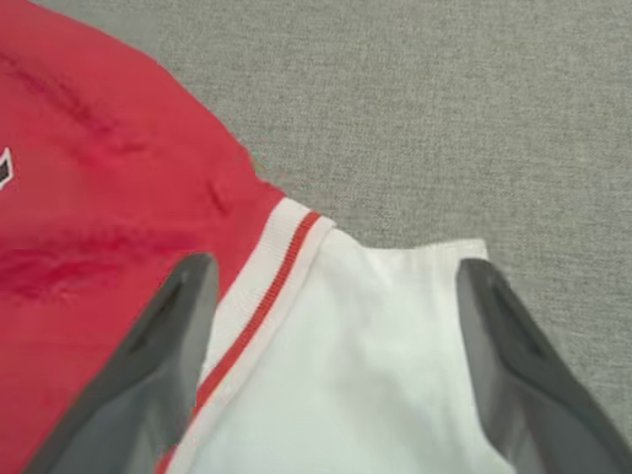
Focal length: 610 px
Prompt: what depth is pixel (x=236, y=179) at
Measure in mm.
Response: 190 mm

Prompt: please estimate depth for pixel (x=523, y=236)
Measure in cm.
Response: 18.5 cm

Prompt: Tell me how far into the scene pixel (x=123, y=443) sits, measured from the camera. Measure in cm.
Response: 7.2 cm

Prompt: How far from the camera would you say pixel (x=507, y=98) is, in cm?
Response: 21.8 cm

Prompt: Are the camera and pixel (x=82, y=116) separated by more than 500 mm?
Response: No

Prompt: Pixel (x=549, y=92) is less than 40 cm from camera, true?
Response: Yes

